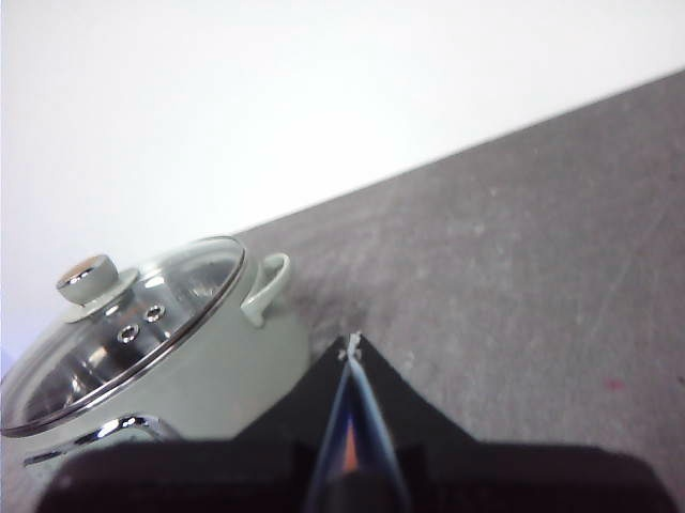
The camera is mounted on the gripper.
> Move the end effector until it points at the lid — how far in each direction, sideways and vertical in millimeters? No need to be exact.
Left by 263mm, down by 196mm.
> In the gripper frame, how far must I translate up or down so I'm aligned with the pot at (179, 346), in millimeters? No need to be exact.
Down by 106mm.
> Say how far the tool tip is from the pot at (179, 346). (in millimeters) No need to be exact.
232mm.
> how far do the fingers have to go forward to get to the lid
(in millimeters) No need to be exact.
280mm.
